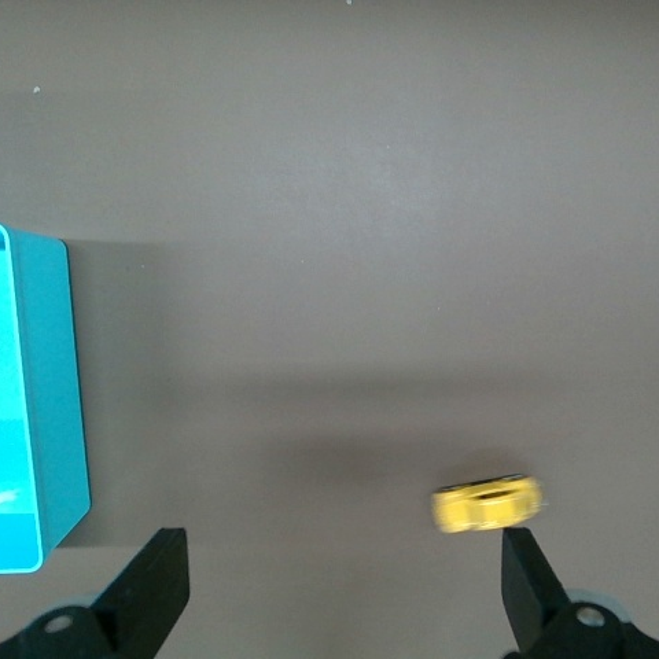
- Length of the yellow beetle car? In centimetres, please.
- around 11.9 centimetres
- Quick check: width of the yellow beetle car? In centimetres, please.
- around 5.0 centimetres
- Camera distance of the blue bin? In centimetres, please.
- around 57.8 centimetres
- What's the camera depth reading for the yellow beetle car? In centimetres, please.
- around 56.0 centimetres
